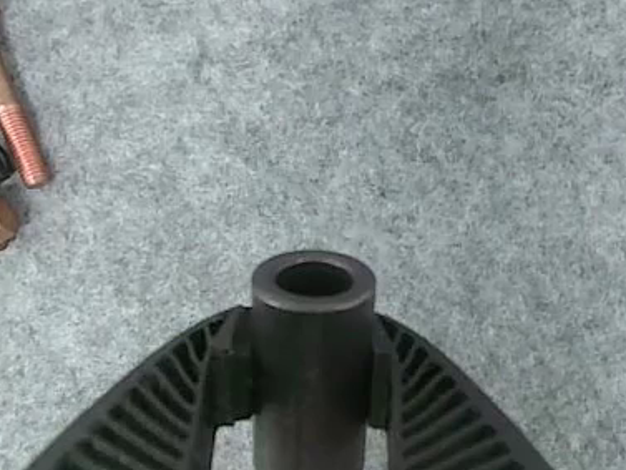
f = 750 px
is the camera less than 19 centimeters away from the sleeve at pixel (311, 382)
Yes
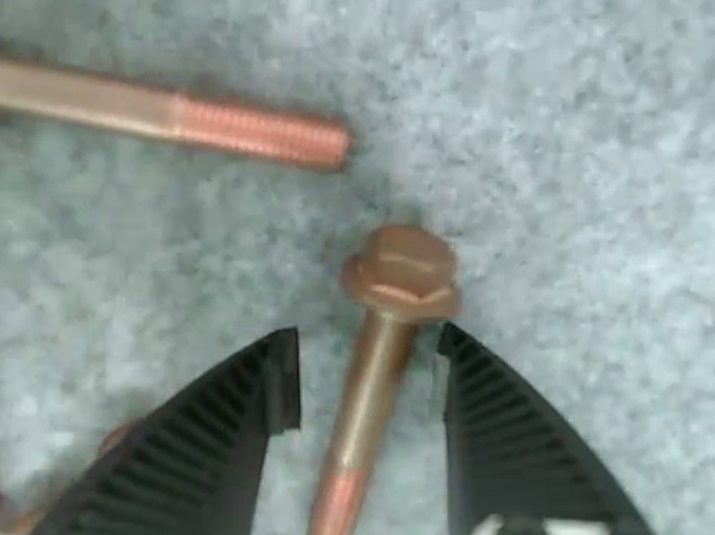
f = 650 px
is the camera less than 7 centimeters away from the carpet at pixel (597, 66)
No
